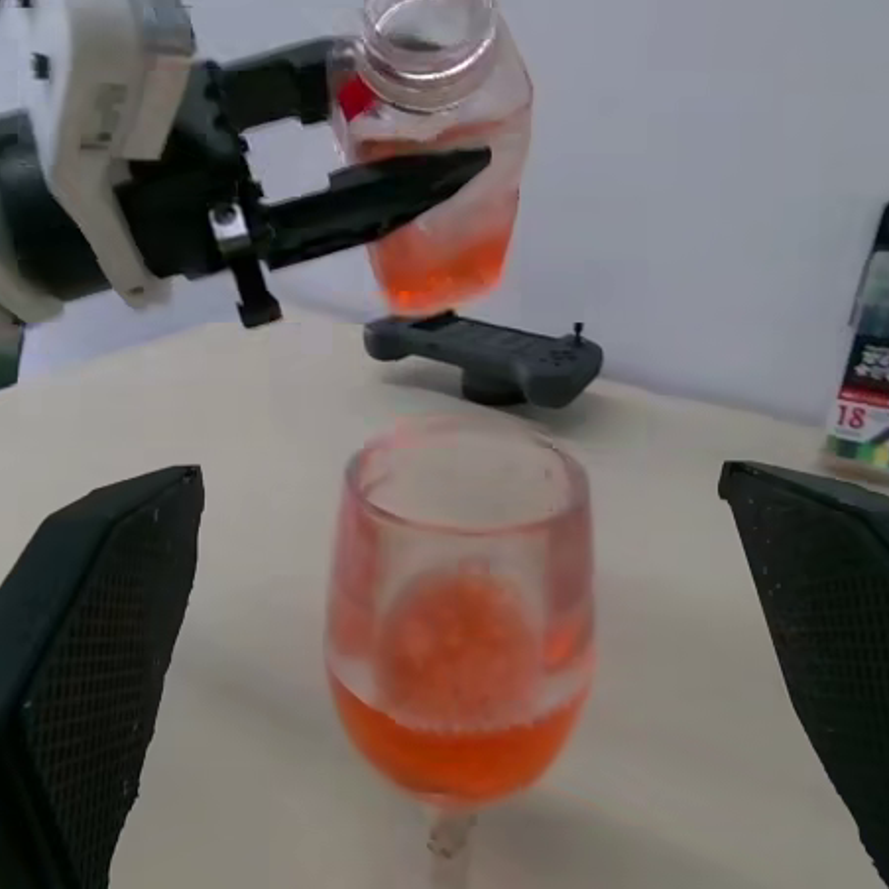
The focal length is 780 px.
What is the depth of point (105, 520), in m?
0.077
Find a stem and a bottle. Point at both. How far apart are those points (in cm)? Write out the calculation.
Stem: at (449, 829), depth ≈ 21.3 cm
Bottle: at (431, 77), depth ≈ 21.3 cm
Gap in the image plane ≈ 20.8 cm
Depth gap = 21.3 - 21.3 = 0.0 cm
Straight-line distance = √(gap in the image plane² + depth gap²) = √(20.8² + 0.0²) = 20.8 cm
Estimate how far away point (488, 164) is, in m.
0.235
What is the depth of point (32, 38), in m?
0.167
